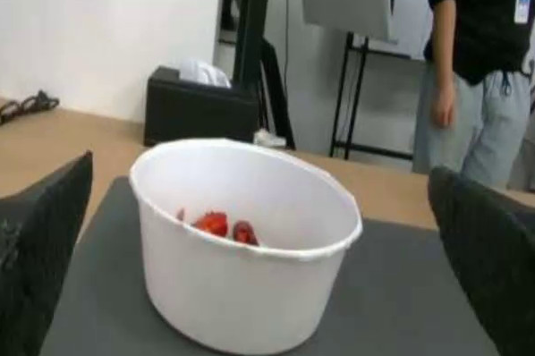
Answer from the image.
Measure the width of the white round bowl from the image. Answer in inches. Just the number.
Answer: 7
